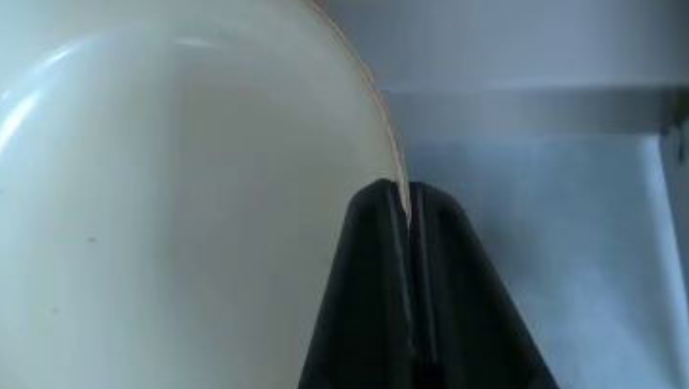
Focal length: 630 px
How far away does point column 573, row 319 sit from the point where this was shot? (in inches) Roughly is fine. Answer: Its depth is about 35in.
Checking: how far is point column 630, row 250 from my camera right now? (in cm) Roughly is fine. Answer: 87cm.
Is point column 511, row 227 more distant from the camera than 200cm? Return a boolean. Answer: False
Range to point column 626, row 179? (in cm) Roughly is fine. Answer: Somewhere near 86cm.
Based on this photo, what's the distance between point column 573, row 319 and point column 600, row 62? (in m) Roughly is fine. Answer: Roughly 0.49m.
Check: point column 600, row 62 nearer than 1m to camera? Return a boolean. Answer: True
